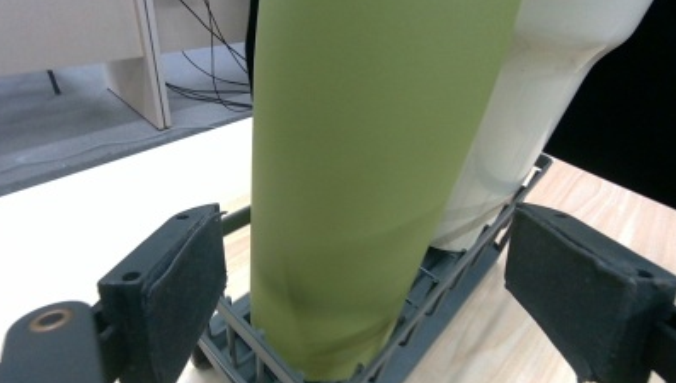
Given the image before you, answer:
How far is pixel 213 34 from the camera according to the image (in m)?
1.578

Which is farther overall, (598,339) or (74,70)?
(74,70)

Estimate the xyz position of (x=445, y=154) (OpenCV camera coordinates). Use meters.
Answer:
(0.029, -0.010, 0.100)

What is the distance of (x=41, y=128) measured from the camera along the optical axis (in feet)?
4.914

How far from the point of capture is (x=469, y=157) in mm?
200

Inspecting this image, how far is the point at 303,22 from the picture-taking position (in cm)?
8.1

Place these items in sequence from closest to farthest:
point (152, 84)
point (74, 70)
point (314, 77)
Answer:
1. point (314, 77)
2. point (152, 84)
3. point (74, 70)

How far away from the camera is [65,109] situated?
1.638 meters

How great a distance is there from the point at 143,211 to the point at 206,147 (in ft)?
0.378

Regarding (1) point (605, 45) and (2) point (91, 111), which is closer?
(1) point (605, 45)

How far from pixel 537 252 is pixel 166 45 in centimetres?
167.2

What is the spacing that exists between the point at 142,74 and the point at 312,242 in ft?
5.410

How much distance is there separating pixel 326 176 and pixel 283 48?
0.033 m

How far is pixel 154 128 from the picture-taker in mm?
1606

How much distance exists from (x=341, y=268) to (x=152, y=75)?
1.585 m

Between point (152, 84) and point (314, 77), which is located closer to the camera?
point (314, 77)

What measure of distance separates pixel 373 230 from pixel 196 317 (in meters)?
0.052

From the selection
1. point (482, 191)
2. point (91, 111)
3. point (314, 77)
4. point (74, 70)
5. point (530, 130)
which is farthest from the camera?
point (74, 70)

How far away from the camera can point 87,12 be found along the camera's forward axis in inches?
47.65

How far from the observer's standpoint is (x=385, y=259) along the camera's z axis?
0.383 feet

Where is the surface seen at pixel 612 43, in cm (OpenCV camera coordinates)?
(11.9, -6.4, 16.1)

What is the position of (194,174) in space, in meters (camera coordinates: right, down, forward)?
(-0.140, -0.017, 0.361)

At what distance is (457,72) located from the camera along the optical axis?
8.5cm
